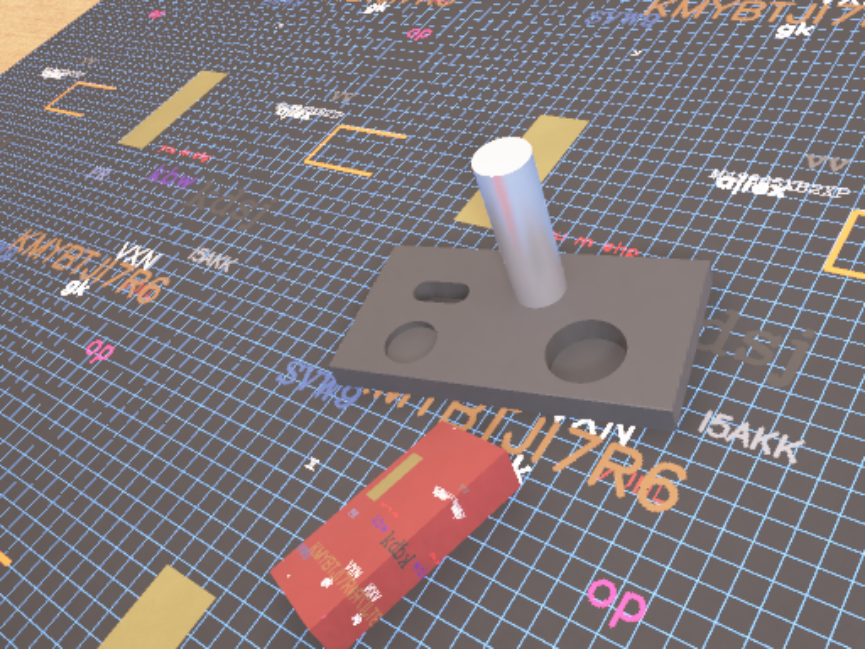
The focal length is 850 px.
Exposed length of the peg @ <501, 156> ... 0.069 m
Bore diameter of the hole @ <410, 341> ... 0.023 m
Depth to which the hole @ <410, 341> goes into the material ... 0.004 m
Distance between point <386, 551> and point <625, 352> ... 0.122 m
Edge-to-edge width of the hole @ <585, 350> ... 0.032 m
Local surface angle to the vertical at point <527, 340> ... 90 degrees
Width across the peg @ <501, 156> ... 0.022 m
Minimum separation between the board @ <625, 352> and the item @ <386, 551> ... 0.010 m
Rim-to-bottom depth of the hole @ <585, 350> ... 0.012 m
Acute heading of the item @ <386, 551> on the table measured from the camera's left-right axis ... 39 degrees
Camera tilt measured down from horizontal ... 44 degrees
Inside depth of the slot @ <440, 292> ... 0.011 m
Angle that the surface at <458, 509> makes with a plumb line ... 1 degree
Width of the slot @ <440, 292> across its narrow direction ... 0.012 m
